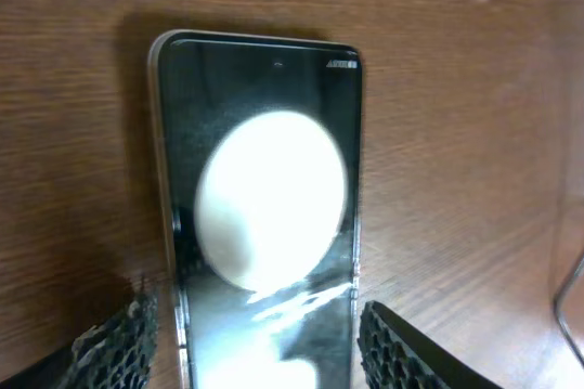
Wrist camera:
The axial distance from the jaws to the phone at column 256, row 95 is 24 mm.
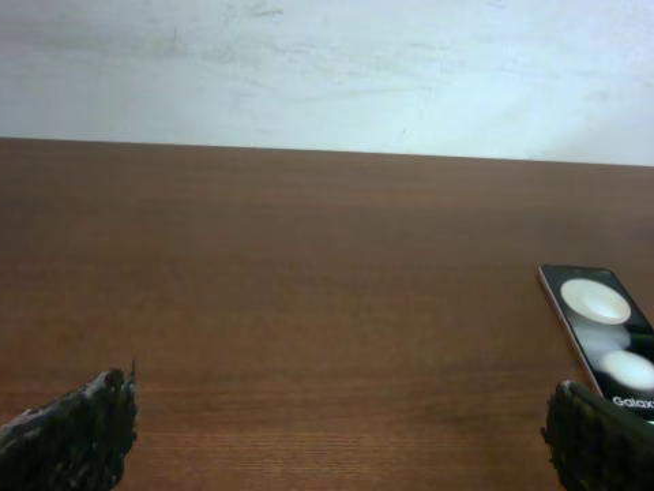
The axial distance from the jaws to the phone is 170 mm.
